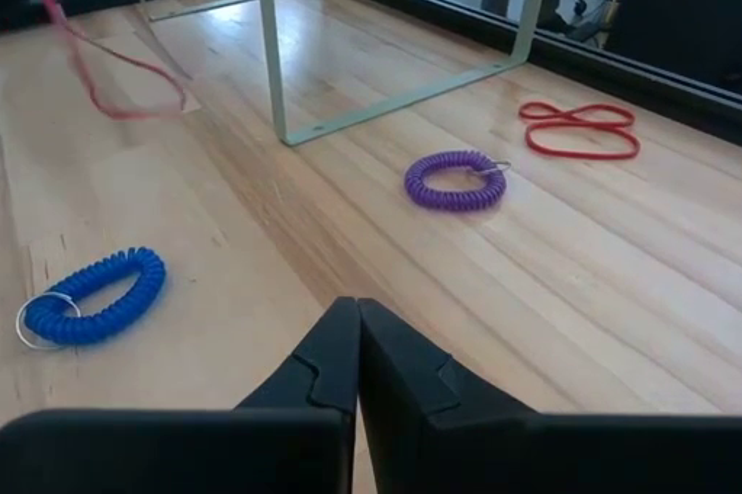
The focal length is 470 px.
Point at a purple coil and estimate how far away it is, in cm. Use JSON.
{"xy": [449, 201], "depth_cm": 24.5}
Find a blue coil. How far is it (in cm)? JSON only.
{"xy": [63, 329], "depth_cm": 18.7}
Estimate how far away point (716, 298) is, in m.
0.197
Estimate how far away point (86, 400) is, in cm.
17.4
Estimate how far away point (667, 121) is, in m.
0.306
